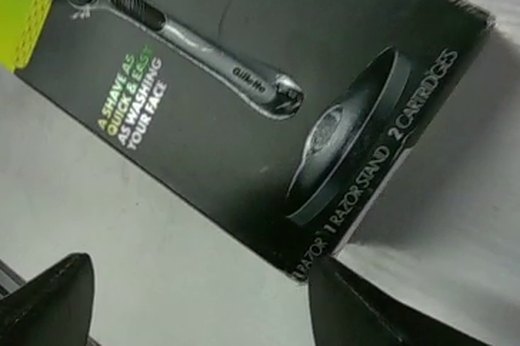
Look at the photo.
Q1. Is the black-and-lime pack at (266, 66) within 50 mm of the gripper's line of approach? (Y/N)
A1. Y

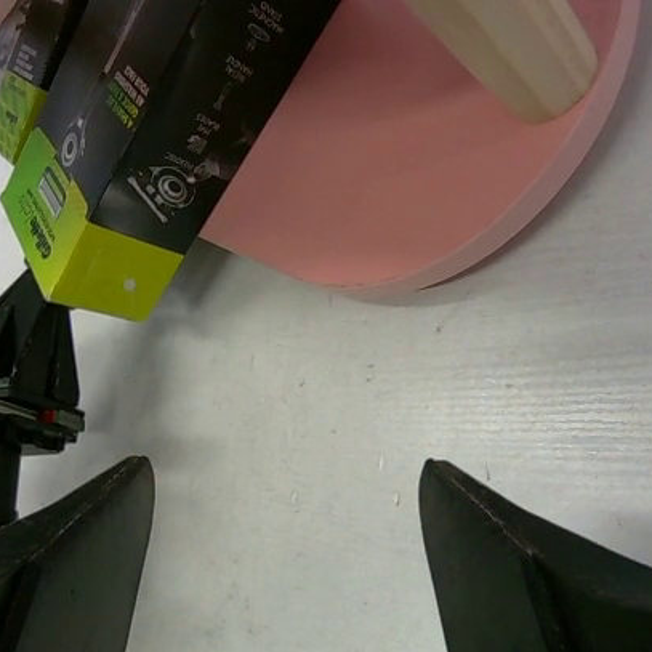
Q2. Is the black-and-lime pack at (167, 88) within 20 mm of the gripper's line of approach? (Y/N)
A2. N

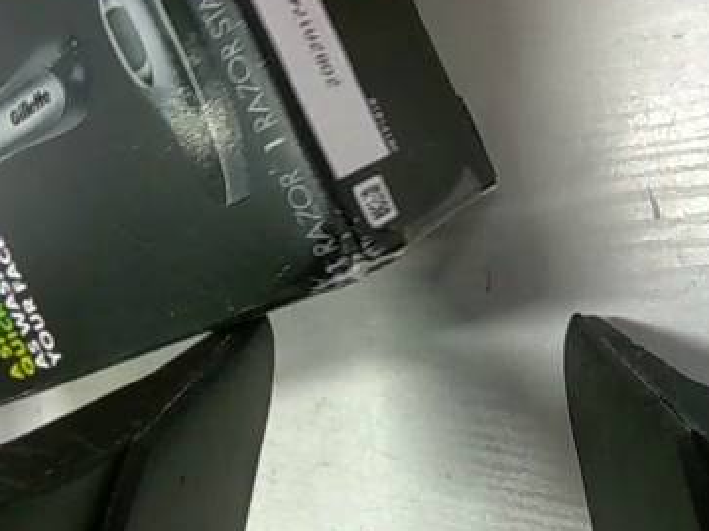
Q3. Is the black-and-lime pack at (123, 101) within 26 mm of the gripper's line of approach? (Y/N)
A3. N

